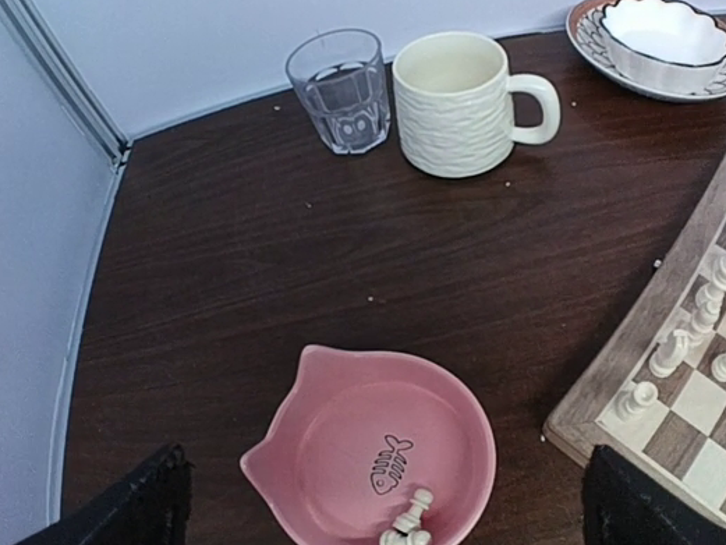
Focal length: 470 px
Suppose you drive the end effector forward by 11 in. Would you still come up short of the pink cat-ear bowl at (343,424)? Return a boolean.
false

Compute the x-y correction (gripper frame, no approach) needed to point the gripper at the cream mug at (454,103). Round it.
5 cm to the right; 4 cm up

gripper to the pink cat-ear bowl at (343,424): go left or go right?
left

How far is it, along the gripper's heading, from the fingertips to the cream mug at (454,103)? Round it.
27 cm

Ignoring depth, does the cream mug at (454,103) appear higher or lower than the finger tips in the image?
higher

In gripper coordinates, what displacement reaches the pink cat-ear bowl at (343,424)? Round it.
3 cm to the left; 13 cm down; 14 cm forward

